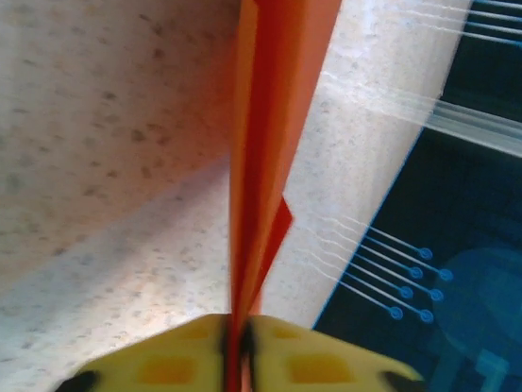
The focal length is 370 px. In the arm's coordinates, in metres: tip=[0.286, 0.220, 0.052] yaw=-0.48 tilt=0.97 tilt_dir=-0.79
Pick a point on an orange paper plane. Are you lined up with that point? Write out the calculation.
Orange paper plane: pixel (277, 107)
Going straight down, the gripper lands at: (123, 256)
Offset right in the picture ≈ 0.035 m
Offset up in the picture ≈ 0.044 m
Picture right, in the arm's axes = (cos(yaw), sin(yaw)) = (cos(-0.48), sin(-0.48)) = (0.887, -0.462)
Picture up, in the arm's axes = (-sin(yaw), cos(yaw)) = (0.462, 0.887)
Move = offset right · picture right + offset up · picture up = 0.035 · (0.887, -0.462) + 0.044 · (0.462, 0.887) = (0.051, 0.023) m
Target = tip + move = (0.286, 0.220) + (0.051, 0.023) = (0.337, 0.243) m
Length of the move = √(0.051² + 0.023²) = 0.056 m
Lined up (within 0.02 m)? 0.056 ≥ 0.02, so no
